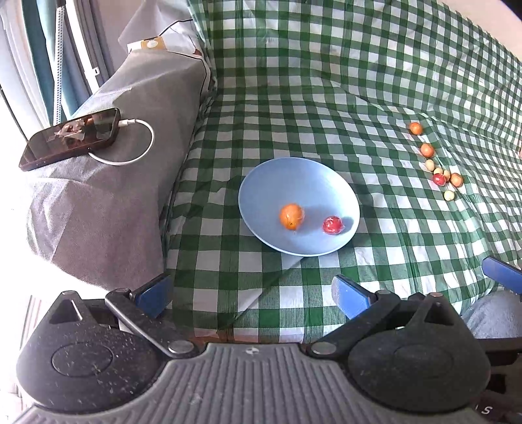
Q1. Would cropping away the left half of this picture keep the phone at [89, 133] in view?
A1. no

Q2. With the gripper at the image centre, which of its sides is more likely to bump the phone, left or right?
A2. left

